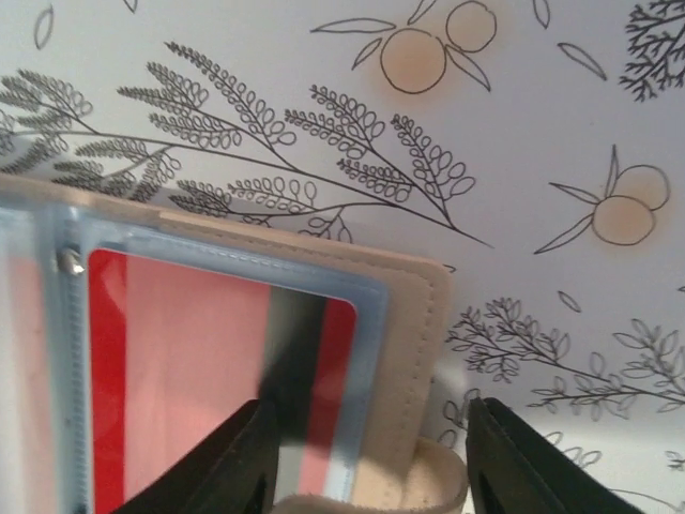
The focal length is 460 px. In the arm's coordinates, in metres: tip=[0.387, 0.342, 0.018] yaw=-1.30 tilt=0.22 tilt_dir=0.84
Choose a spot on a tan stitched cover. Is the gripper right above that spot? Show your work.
Tan stitched cover: at (415, 278)
Going straight down, the gripper lands at: (379, 419)
Gap right in the image ≈ 0.008 m
Gap up in the image ≈ 0.031 m
Image right, in the arm's axes = (cos(yaw), sin(yaw)) = (cos(-1.30), sin(-1.30)) = (0.267, -0.964)
Image up, in the arm's axes = (-sin(yaw), cos(yaw)) = (0.964, 0.267)
Move = gap right · image right + gap up · image up = 0.008 · (0.267, -0.964) + 0.031 · (0.964, 0.267) = (0.032, 0.001) m
Goal = tip + move = (0.387, 0.342) + (0.032, 0.001) = (0.419, 0.343) m
Distance to move = √(0.032² + 0.001²) = 0.032 m
Lined up (within 0.02 m)? 0.032 ≥ 0.02, so no
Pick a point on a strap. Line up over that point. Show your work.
Strap: at (438, 475)
Going straight down, the gripper lands at: (379, 419)
Gap right in the image ≈ 0.012 m
Gap up in the image ≈ -0.013 m
Image right, in the arm's axes = (cos(yaw), sin(yaw)) = (cos(-1.30), sin(-1.30)) = (0.267, -0.964)
Image up, in the arm's axes = (-sin(yaw), cos(yaw)) = (0.964, 0.267)
Move = gap right · image right + gap up · image up = 0.012 · (0.267, -0.964) + (-0.013) · (0.964, 0.267) = (-0.009, -0.015) m
Goal = tip + move = (0.387, 0.342) + (-0.009, -0.015) = (0.378, 0.327) m
Distance to move = √((-0.009)² + (-0.015)²) = 0.017 m
Lined up already (within 0.02 m)? 0.017 < 0.02, so yes
